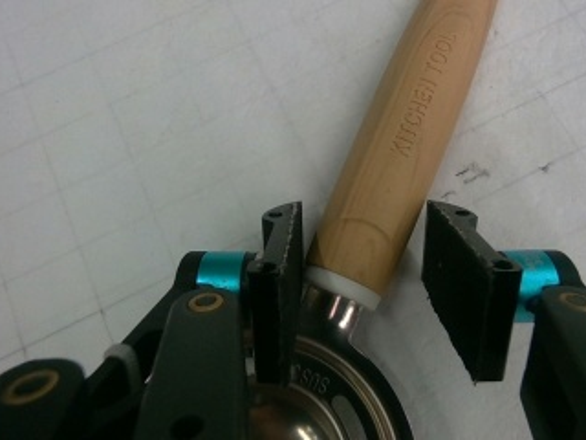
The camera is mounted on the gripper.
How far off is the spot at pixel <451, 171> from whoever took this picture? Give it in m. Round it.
Roughly 0.11 meters from the viewpoint.
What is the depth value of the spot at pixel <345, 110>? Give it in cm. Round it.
It's 12 centimeters away.
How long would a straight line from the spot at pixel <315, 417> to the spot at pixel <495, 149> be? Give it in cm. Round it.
Roughly 9 centimeters.
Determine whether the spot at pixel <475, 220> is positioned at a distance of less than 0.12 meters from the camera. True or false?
True
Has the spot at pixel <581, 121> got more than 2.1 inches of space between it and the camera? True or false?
True
